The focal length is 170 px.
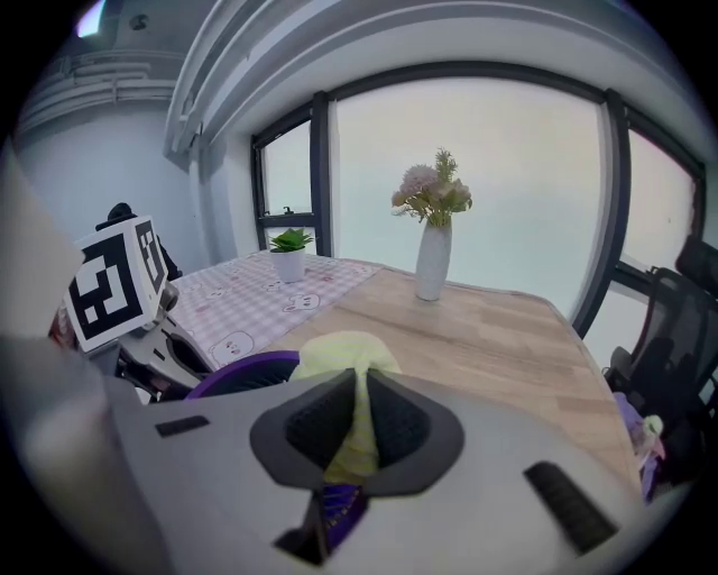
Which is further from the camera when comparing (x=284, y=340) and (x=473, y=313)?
(x=473, y=313)

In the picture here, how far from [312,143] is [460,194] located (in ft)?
3.777

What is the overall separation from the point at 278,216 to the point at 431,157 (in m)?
1.302

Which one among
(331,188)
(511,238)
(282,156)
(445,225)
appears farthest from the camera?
(282,156)

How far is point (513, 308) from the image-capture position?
350 millimetres

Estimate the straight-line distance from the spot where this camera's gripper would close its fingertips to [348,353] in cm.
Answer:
1.8

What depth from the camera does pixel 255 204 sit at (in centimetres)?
146.6

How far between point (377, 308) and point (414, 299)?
0.335ft

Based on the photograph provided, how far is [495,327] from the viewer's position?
0.959ft

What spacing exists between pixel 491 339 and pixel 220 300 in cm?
64.9

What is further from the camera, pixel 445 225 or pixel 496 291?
pixel 496 291

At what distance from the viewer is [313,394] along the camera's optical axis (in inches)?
2.88

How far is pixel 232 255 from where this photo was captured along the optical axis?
1.528 metres

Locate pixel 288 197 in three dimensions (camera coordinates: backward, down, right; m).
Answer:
(-1.324, -0.796, -0.649)

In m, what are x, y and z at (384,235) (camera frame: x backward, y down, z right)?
(-1.041, -0.329, 0.139)

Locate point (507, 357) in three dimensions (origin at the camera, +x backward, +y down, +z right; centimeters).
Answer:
(-21.9, 11.8, 24.2)

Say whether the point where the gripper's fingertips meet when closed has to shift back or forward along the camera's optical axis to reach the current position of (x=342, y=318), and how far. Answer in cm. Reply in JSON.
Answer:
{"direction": "forward", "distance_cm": 22.8}

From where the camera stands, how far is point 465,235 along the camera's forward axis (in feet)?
2.562

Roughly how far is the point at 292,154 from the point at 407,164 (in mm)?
983

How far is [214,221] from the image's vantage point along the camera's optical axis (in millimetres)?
1597

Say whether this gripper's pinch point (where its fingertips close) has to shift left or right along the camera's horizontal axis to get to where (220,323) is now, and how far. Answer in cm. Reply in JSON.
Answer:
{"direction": "left", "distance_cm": 30.0}

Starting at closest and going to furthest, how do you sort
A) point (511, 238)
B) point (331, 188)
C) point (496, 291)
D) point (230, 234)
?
1. point (496, 291)
2. point (511, 238)
3. point (331, 188)
4. point (230, 234)

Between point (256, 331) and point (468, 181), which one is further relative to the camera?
point (468, 181)

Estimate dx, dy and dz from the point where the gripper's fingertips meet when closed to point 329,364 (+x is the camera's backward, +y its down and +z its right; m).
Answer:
(-0.016, 0.007, -0.019)

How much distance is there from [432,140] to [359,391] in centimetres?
106.9

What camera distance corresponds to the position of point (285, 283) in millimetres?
490

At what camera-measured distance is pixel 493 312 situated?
340 mm
